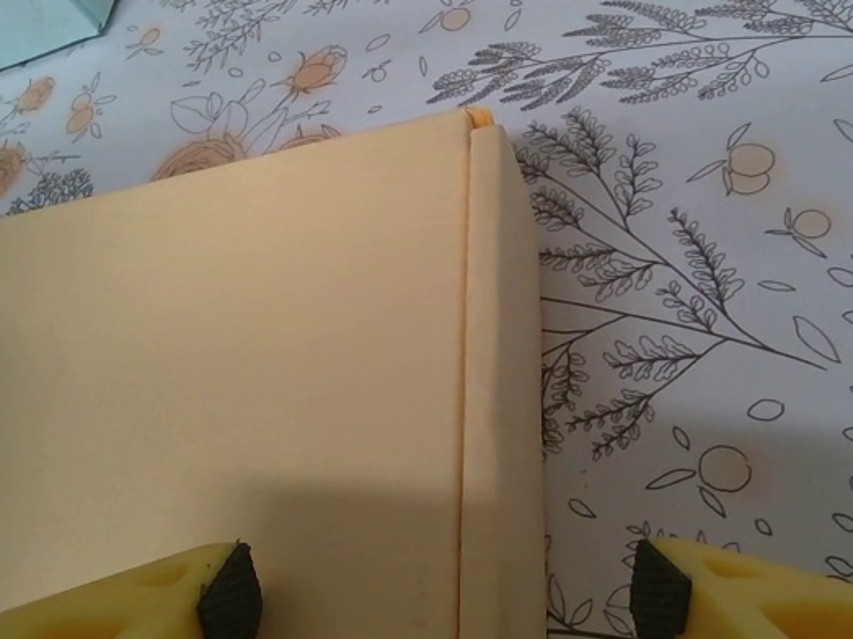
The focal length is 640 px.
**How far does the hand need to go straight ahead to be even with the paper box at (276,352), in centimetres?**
approx. 3.0 centimetres

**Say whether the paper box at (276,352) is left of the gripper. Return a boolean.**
true

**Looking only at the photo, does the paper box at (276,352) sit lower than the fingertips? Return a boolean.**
false

